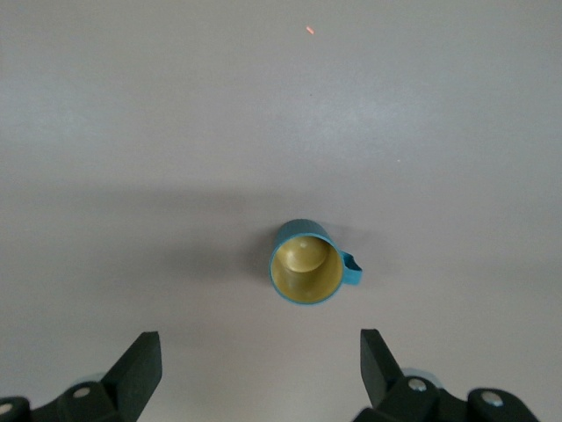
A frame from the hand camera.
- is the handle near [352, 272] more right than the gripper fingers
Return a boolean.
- true
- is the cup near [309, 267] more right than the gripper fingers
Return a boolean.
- true
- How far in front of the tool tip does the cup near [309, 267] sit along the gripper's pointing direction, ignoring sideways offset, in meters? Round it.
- 0.29 meters.
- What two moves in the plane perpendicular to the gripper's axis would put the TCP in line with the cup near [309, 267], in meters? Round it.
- To line the gripper up with the cup near [309, 267] in its own frame, it should move 0.05 meters to the right and 0.05 meters down.
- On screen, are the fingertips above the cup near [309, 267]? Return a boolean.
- False.
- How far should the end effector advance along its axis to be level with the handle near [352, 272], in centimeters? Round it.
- 22 centimeters ahead.
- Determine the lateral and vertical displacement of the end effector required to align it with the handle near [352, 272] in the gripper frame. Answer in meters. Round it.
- You'd move 0.09 meters to the right and 0.03 meters down.
